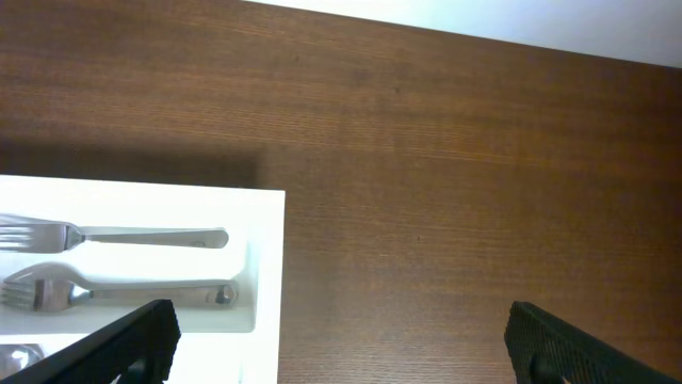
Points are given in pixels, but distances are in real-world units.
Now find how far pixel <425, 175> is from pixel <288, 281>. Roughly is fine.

My estimate is 18 cm.

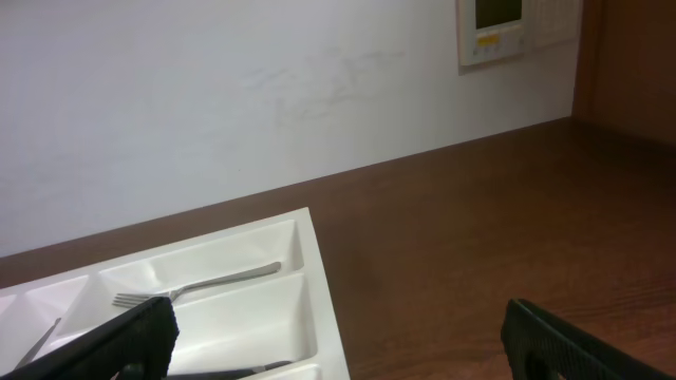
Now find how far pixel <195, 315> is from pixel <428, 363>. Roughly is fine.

My estimate is 21 cm.

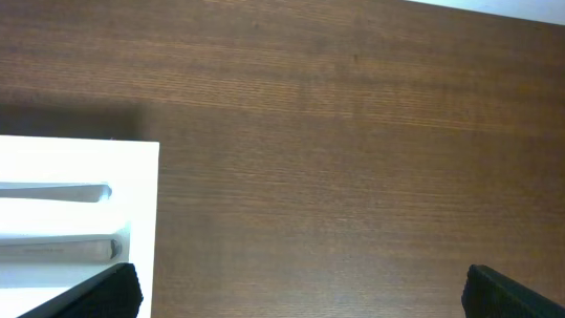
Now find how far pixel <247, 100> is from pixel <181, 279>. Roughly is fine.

My estimate is 18 cm.

